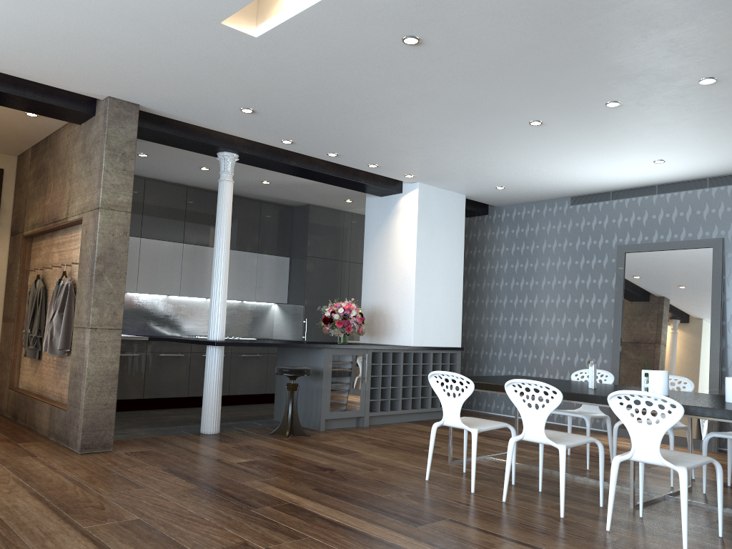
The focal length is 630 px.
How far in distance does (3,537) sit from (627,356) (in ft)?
21.6

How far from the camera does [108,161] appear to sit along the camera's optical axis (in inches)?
212

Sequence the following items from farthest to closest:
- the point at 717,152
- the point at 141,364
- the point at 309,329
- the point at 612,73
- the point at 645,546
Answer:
the point at 309,329 > the point at 141,364 > the point at 717,152 > the point at 612,73 > the point at 645,546

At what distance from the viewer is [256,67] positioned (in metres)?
4.67

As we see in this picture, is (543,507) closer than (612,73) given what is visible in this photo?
Yes

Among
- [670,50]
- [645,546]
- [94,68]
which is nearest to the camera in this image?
[645,546]

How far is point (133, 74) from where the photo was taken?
16.1 feet

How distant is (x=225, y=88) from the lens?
5.10m

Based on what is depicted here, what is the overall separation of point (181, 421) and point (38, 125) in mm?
3447

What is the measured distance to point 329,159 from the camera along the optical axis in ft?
23.3

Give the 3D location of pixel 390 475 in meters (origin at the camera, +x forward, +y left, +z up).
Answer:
(4.90, -0.19, -1.55)

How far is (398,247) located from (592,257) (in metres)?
2.48

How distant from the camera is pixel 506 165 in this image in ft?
23.1

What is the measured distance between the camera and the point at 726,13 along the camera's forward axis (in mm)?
3618

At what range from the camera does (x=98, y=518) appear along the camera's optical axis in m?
3.52

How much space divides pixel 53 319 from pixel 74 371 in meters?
0.74

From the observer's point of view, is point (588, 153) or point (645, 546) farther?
point (588, 153)

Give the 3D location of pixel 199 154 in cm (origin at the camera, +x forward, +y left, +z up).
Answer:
(712, 187, 135)

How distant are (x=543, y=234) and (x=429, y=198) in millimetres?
1754

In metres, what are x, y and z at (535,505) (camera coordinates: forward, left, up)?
(4.21, -1.13, -1.53)

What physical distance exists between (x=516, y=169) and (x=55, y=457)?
5.37m

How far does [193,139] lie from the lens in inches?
246

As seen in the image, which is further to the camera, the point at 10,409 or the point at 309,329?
the point at 309,329
